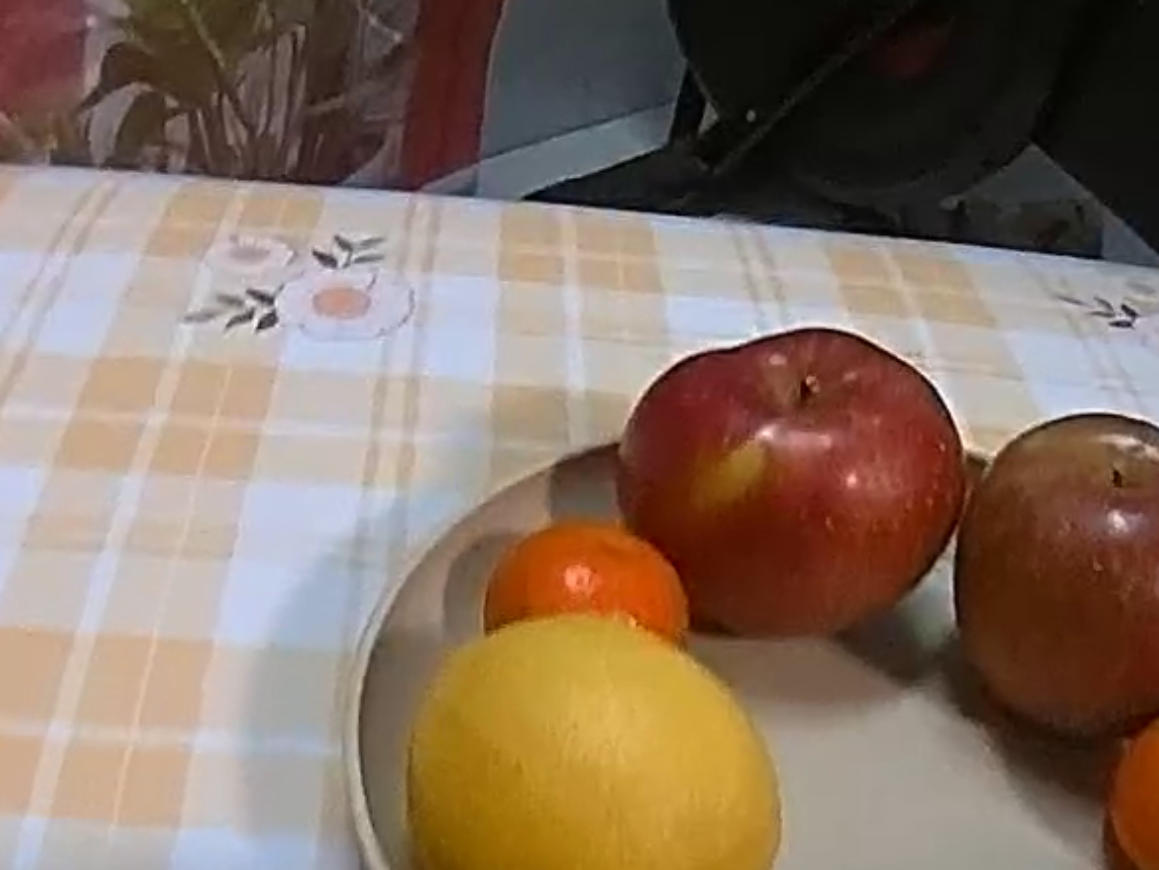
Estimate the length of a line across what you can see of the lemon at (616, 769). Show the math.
Physical span ≈ 5.5 cm
Edge pixels: (418, 863), (744, 709)
Apparent span = √((744 − 418)² + (863 − 709)²) = 361 px
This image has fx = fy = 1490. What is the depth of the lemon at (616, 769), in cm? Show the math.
Depth = focal length × physical span / apparent span = 1490 × 5.5 / 361 = 22.7 cm
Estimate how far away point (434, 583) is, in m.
0.281
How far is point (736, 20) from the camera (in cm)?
140.7
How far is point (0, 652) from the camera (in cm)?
27.9
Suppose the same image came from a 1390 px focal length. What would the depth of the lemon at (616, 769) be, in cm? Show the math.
Depth = focal length × physical span / apparent span = 1390 × 5.5 / 361 = 21.2 cm
